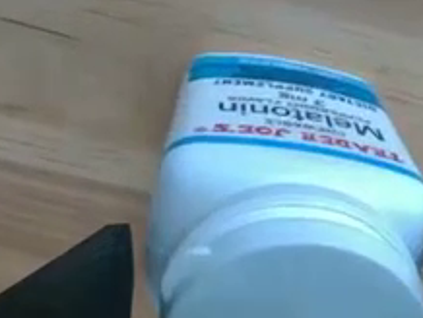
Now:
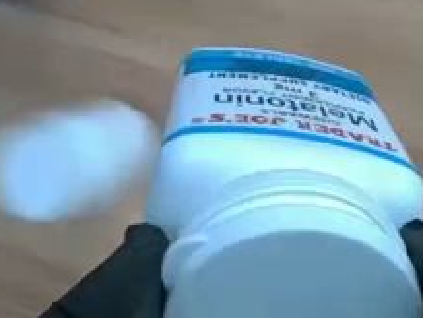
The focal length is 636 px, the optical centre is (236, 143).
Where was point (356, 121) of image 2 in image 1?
moved
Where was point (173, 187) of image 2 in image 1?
moved
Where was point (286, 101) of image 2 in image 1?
moved
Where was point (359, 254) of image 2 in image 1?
moved
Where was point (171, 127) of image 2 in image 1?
moved
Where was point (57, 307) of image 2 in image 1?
on the gripper
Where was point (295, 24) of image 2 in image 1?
[101, 53]
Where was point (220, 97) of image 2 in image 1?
moved
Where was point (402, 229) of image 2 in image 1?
on the gripper
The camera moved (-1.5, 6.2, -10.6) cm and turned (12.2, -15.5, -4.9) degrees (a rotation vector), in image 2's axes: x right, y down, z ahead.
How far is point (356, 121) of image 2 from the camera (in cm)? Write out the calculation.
In image 1: it moved, so can't triangulate
Estimated depth: about 11.9 cm
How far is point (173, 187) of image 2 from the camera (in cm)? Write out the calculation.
In image 1: it moved, so can't triangulate
Estimated depth: about 10.2 cm
